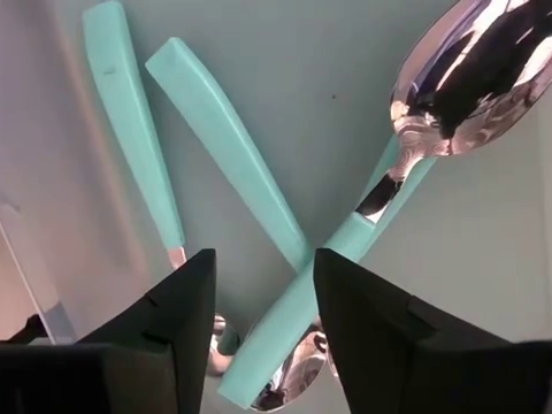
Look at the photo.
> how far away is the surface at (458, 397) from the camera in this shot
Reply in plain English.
In camera coordinates, the surface at (458, 397) has a depth of 5.3 centimetres.
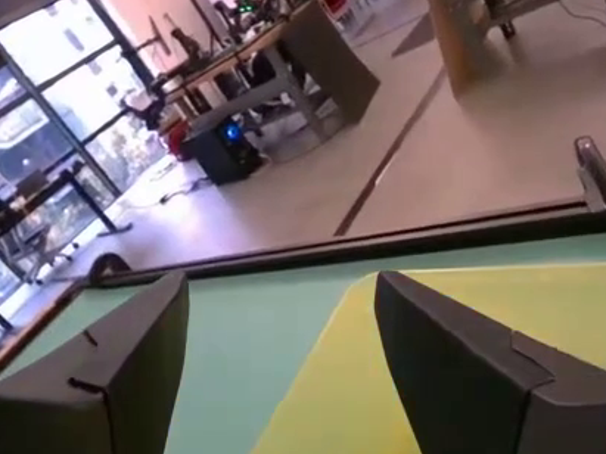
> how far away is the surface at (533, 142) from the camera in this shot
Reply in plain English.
In camera coordinates, the surface at (533, 142) has a depth of 179.7 centimetres.
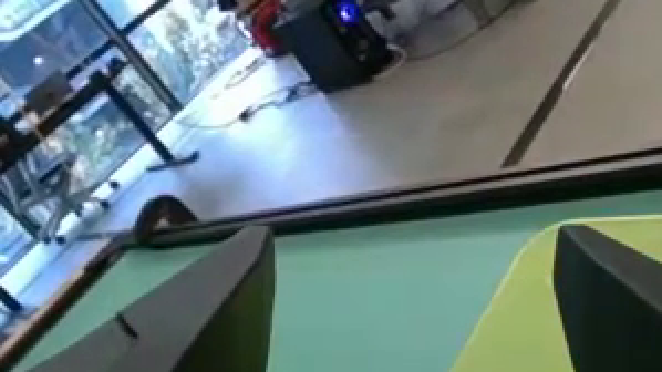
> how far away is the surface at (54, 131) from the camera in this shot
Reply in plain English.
In camera coordinates, the surface at (54, 131) has a depth of 388.0 centimetres.
